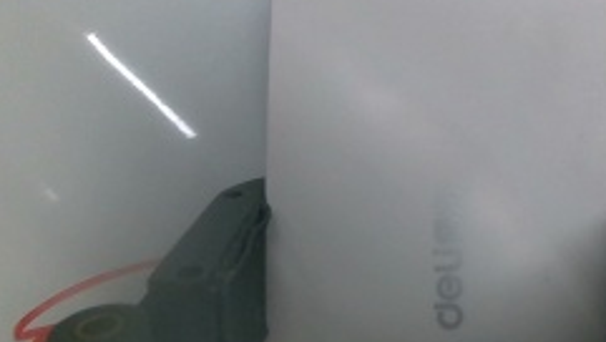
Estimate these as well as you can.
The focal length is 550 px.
[request] Please identify which of the spot at pixel (x=572, y=270) and the spot at pixel (x=126, y=36) is nearest the camera.
[reply] The spot at pixel (x=572, y=270)
[request] What's the z-distance of the eraser at (x=443, y=197) from the camera? Answer in centimeters. Roughly is fine.
[reply] 9 centimetres
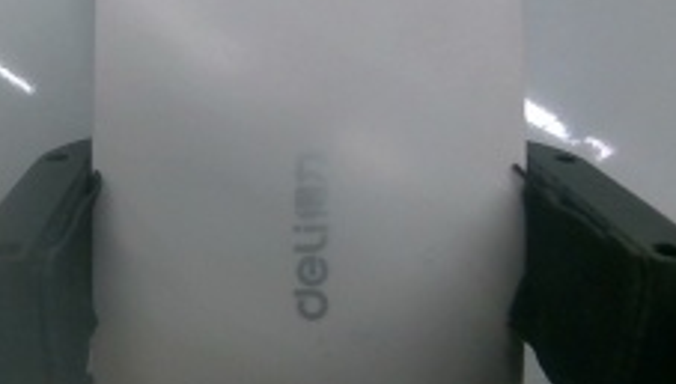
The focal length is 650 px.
[request] What's the z-distance of the spot at pixel (x=412, y=311) from the camera? Answer in centimeters. Roughly is fine.
[reply] 9 centimetres
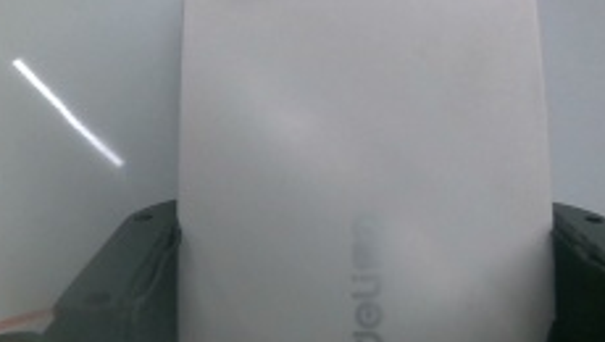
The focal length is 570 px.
[request] What's the z-distance of the spot at pixel (x=32, y=198) from the camera? Answer in centimeters. Roughly is fine.
[reply] 13 centimetres
